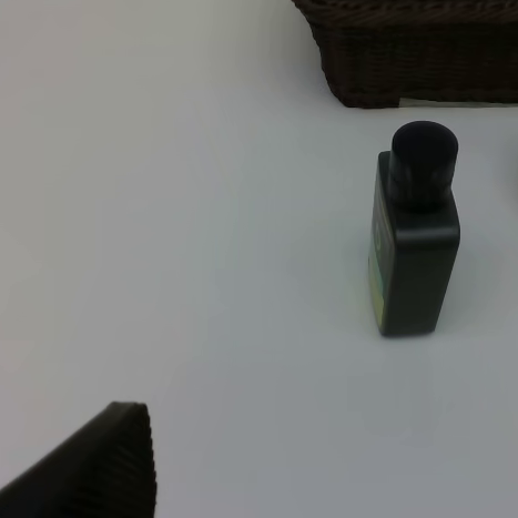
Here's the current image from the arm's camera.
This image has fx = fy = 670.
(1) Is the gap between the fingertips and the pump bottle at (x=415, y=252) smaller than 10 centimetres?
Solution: No.
